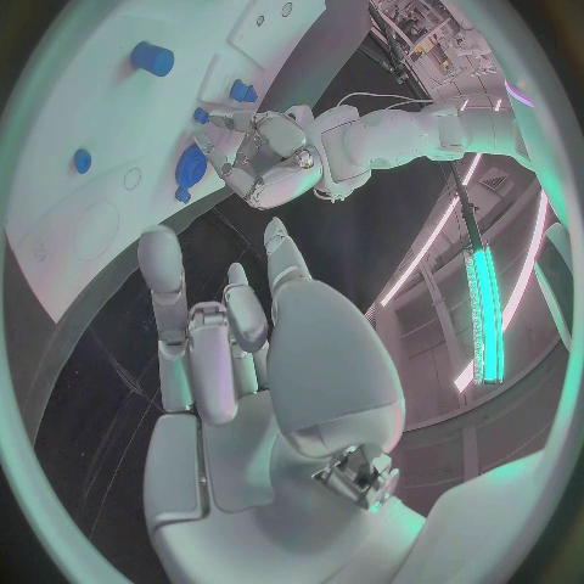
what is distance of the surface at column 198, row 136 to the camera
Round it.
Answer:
About 0.17 m.
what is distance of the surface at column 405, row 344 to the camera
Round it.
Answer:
About 2.22 m.
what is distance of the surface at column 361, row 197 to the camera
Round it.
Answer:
About 0.88 m.
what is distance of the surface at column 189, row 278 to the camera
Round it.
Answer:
About 0.76 m.
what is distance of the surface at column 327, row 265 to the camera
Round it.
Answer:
About 1.10 m.
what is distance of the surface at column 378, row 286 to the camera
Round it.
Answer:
About 1.13 m.
